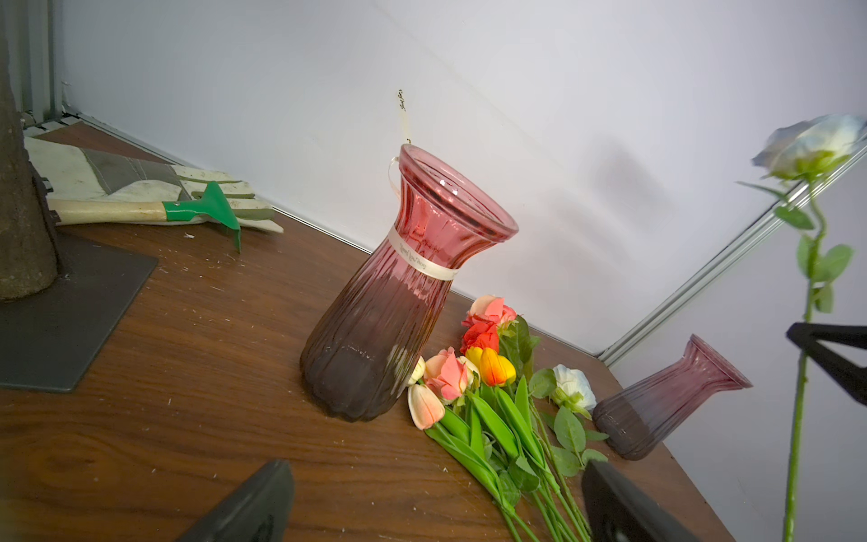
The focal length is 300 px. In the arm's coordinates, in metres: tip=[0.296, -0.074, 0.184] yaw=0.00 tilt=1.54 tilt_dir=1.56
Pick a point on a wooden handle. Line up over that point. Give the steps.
Wooden handle: at (73, 211)
Going straight down, the gripper lands: below the picture
Offset right in the picture ≈ -0.279 m
Offset up in the picture ≈ 0.205 m
Picture right, in the arm's axes = (cos(yaw), sin(yaw)) = (cos(0.00), sin(0.00)) = (1.000, 0.000)
Picture up, in the arm's axes = (-sin(yaw), cos(yaw)) = (0.000, 1.000)
Move = offset right × picture right + offset up × picture up = -0.279 × (1.000, 0.000) + 0.205 × (0.000, 1.000) = (-0.279, 0.205) m
Goal = tip + move = (0.296, -0.074) + (-0.279, 0.205) = (0.017, 0.131) m
Length of the move = √((-0.279)² + 0.205²) = 0.346 m
Lined up to begin with (within 0.02 m)? 0.346 ≥ 0.02, so no
